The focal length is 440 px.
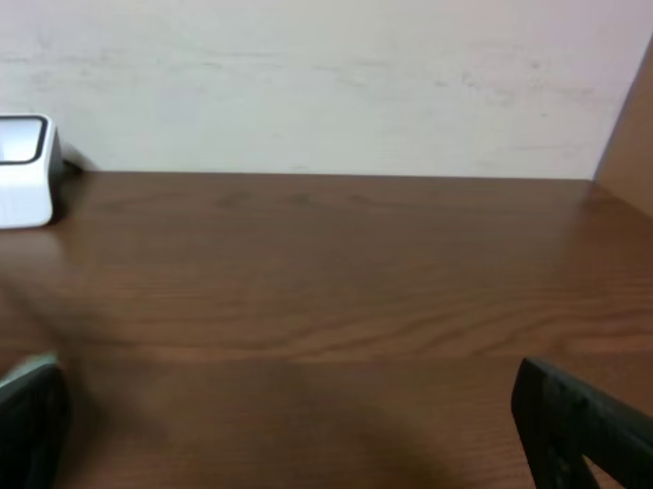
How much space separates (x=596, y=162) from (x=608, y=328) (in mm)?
375

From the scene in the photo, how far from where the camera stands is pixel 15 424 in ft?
0.231

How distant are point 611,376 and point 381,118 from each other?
1.268 ft

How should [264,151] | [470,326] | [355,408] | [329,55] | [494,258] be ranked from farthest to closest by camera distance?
[264,151] > [329,55] > [494,258] > [470,326] > [355,408]

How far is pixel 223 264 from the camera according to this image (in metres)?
0.412

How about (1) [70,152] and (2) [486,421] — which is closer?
(2) [486,421]

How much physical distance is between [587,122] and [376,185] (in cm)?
30.9

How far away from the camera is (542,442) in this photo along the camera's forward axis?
9.2 centimetres

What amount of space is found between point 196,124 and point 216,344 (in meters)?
0.336

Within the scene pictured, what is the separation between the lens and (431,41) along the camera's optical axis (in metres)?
0.552

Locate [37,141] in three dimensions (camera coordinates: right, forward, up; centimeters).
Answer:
(-30.3, 43.2, 10.8)

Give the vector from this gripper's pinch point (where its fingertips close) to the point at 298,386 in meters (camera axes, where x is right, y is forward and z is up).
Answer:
(-0.010, 0.206, -0.062)

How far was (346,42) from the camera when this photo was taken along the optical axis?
1.757ft

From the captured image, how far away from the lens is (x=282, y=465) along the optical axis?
251 mm

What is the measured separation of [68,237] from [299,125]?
0.311m

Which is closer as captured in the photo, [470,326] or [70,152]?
[470,326]

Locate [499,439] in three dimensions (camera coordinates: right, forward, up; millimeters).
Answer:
(107, 285, -121)

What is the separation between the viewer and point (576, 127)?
0.645 metres

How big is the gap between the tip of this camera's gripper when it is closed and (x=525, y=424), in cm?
5.2

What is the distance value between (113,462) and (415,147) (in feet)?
1.707

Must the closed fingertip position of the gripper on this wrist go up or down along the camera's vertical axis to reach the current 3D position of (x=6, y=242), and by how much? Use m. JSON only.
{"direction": "up", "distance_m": 0.036}

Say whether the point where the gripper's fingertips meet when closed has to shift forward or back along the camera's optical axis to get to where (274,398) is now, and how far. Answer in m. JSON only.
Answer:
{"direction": "forward", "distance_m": 0.194}

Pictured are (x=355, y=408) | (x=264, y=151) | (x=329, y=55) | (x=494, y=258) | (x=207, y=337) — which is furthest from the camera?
(x=264, y=151)

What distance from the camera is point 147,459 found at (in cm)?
24.2

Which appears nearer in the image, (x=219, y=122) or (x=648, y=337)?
(x=648, y=337)

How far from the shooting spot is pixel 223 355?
0.316m

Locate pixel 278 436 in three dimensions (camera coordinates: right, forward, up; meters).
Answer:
(-0.030, 0.266, -0.117)
